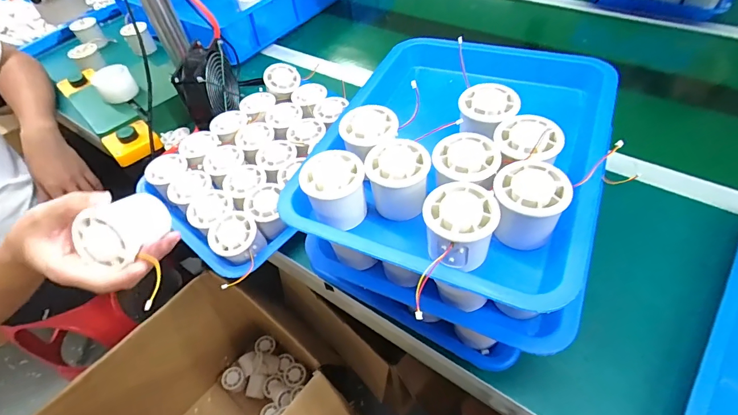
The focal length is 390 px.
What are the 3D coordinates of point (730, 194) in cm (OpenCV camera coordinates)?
(48.5, -1.7, 52.0)

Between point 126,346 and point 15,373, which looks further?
point 15,373

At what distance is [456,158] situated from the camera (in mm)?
335

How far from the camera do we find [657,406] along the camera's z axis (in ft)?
1.23

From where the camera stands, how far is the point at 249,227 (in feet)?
1.52

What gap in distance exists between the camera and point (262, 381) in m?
1.04

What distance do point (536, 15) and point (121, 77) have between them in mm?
989

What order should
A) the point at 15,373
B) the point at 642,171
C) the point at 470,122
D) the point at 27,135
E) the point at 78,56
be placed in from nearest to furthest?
the point at 470,122
the point at 642,171
the point at 27,135
the point at 78,56
the point at 15,373

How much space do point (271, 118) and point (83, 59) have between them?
519 mm

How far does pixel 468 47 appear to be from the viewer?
1.772 feet

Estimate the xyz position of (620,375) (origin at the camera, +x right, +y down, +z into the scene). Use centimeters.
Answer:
(25.3, 16.9, 39.1)

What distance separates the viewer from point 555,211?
0.29 meters

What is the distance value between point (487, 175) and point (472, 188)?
0.02 meters

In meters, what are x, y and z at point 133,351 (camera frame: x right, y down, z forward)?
(-0.510, 0.312, 0.841)

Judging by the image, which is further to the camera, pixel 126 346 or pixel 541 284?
pixel 126 346

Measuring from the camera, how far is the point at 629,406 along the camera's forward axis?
0.37 meters

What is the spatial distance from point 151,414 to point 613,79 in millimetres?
1153

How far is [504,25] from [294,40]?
0.65 m

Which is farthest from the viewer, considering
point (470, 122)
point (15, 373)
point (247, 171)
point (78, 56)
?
point (15, 373)

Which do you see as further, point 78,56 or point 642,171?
point 78,56

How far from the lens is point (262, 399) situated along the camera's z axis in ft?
3.46

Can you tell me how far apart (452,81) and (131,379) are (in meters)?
0.93

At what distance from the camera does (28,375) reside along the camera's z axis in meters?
1.18
